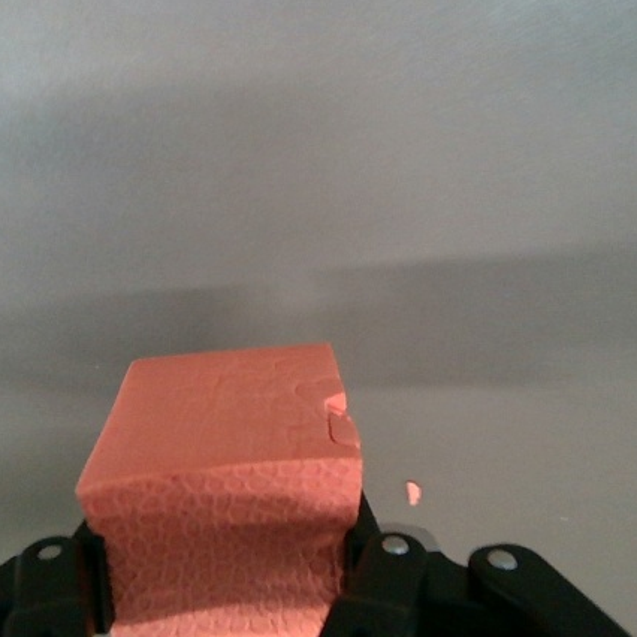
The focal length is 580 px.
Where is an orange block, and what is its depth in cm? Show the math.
Location: (220, 486)
Endpoints: (76, 491), (361, 489)
Size in the image = √((361 − 76)² + (491 − 489)²) = 285 px
Real size ≈ 5.9 cm
Depth = focal length × real size / size in the image = 580 × 5.9 / 285 = 12.0 cm
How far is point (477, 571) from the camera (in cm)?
10.5
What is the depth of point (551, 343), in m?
0.26
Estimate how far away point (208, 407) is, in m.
0.14
